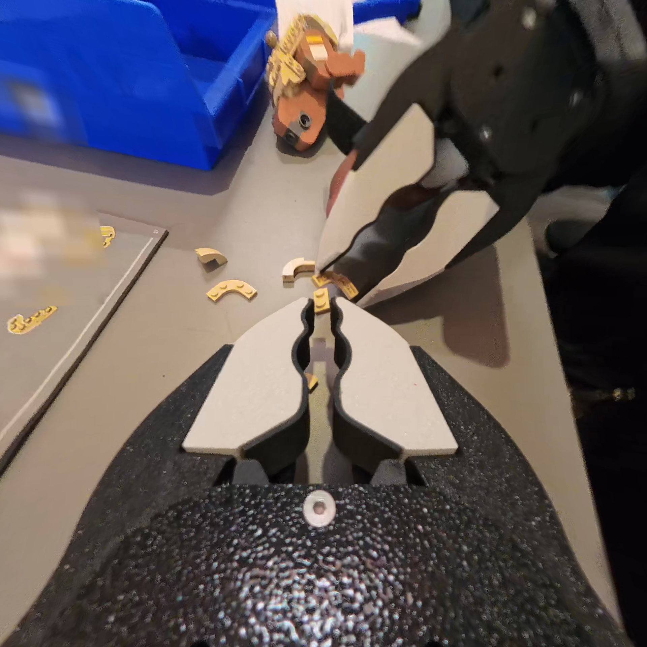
How much distance separates the camera from point (x=280, y=185)? Reply in plain English.

Approximately 24.3 cm.

In terms of depth, which comes first from the camera: point (x=5, y=625) or point (x=487, y=436)? Reply in plain English.

Point (x=487, y=436), it seems.

Which is farther from the spot the photo was taken from, point (x=612, y=528) or point (x=212, y=198)? Reply in plain English.

That would be point (x=212, y=198).

Could you estimate how far point (x=0, y=630) is from the camera? Reply in plain English.

Around 10.9 cm.

How distant is point (x=212, y=198) from point (x=0, y=630)? Reply in plain English.

Best guess: 25.8 cm.

